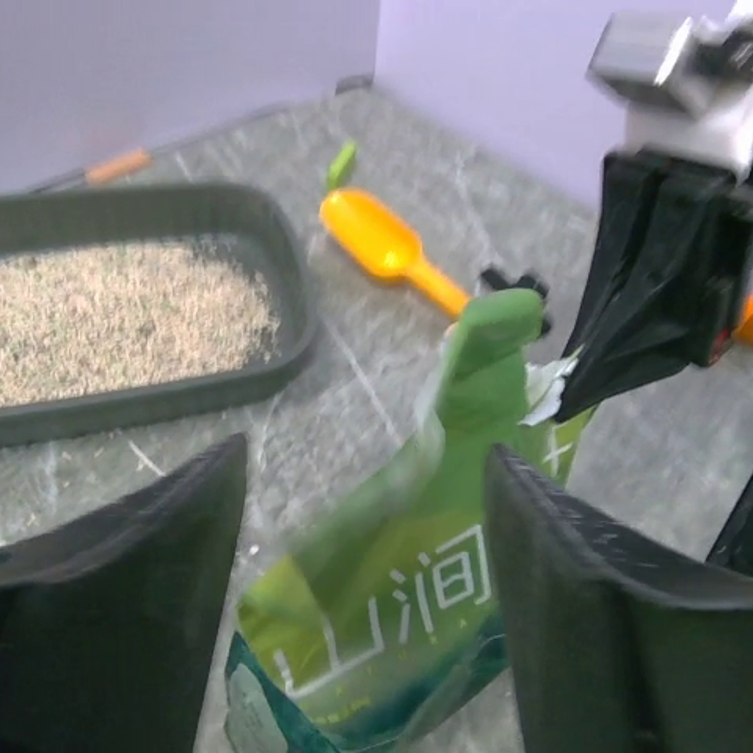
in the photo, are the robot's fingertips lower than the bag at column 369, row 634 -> no
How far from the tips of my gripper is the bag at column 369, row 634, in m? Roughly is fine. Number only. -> 0.11
